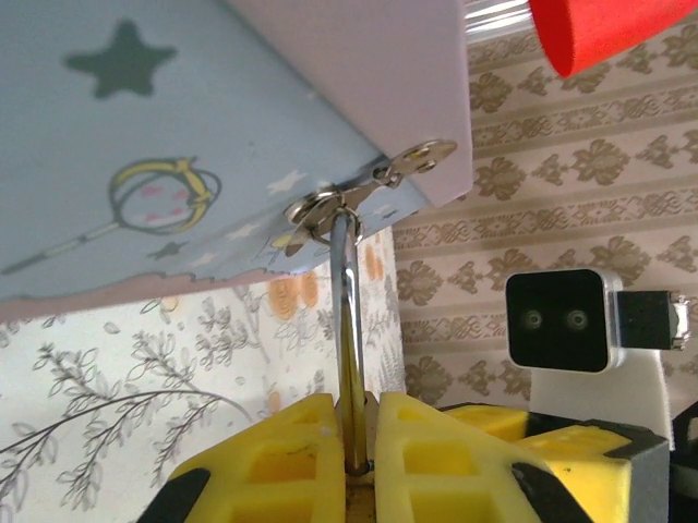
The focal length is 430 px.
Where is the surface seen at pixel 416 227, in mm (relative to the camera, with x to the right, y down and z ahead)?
(97, -54, 652)

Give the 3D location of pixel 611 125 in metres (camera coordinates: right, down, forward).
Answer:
(0.364, -0.192, 0.593)

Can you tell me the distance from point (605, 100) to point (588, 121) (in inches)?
1.47

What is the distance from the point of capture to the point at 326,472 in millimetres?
63

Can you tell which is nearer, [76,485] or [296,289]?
[76,485]

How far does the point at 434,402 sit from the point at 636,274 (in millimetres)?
319

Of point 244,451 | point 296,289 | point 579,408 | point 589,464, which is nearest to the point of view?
point 244,451

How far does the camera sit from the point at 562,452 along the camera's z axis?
0.350 ft

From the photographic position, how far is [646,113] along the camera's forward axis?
58.2 centimetres

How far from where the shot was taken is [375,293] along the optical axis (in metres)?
0.465

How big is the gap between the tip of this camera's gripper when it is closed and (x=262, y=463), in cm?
2.8

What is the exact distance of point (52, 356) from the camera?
0.375 feet

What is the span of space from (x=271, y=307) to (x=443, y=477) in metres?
0.184

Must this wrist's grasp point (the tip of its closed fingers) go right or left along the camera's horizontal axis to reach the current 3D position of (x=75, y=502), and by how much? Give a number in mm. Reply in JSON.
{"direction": "left", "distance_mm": 78}

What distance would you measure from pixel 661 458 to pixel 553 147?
57.6 centimetres

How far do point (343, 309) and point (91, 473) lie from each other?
105 mm

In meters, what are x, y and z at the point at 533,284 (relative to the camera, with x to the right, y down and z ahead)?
(0.078, 0.010, 0.182)

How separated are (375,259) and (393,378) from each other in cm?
14.1

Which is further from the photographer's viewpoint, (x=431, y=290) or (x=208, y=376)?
(x=431, y=290)

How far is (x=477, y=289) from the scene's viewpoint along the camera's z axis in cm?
60.9

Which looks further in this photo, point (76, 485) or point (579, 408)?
point (579, 408)

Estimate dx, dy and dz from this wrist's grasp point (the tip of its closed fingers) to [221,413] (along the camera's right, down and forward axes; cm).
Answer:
(-5.8, 3.1, 8.8)

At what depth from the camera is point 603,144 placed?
0.592 meters

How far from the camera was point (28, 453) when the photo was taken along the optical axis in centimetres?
10.5

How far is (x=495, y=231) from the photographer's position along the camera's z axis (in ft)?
2.020

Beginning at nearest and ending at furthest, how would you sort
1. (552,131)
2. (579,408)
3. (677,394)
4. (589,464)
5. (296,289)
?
1. (589,464)
2. (579,408)
3. (296,289)
4. (677,394)
5. (552,131)

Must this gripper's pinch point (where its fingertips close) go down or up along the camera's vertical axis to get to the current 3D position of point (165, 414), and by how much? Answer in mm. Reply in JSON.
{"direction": "down", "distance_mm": 20}
